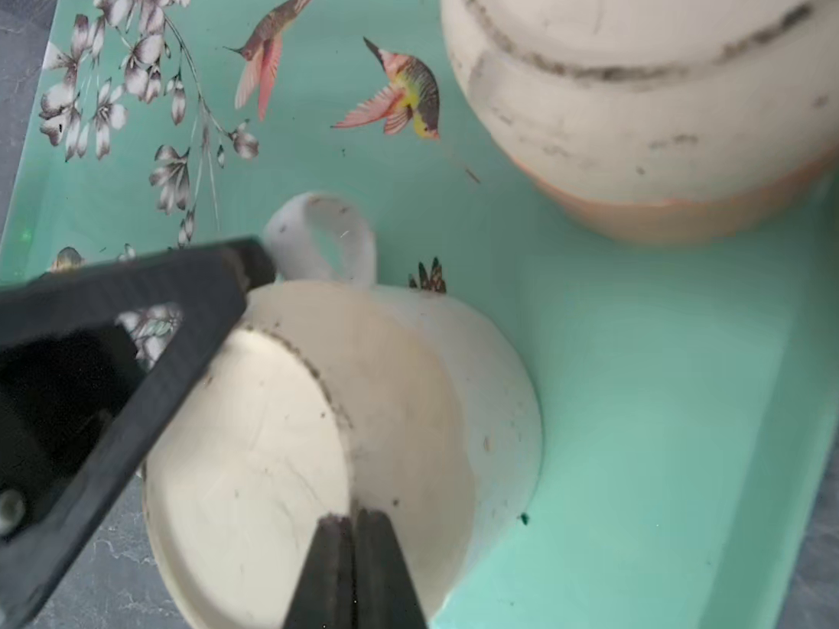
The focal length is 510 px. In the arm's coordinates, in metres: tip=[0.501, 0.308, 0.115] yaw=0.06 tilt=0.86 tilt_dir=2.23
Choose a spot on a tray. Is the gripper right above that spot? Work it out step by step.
Tray: pixel (668, 410)
Where the gripper would land: (357, 539)
Offset right in the image ≈ 0.047 m
Offset up in the image ≈ 0.018 m
Image right, in the arm's axes = (cos(yaw), sin(yaw)) = (cos(0.06), sin(0.06)) = (0.998, 0.060)
Image up, in the arm's axes = (-sin(yaw), cos(yaw)) = (-0.060, 0.998)
Move = offset right * image right + offset up * image up = 0.047 * (0.998, 0.060) + 0.018 * (-0.060, 0.998) = (0.046, 0.021) m
Goal = tip + move = (0.501, 0.308) + (0.046, 0.021) = (0.547, 0.329) m
Length of the move = sqrt(0.046^2 + 0.021^2) = 0.051 m
Lined up (within 0.02 m)? 0.051 >= 0.02, so no
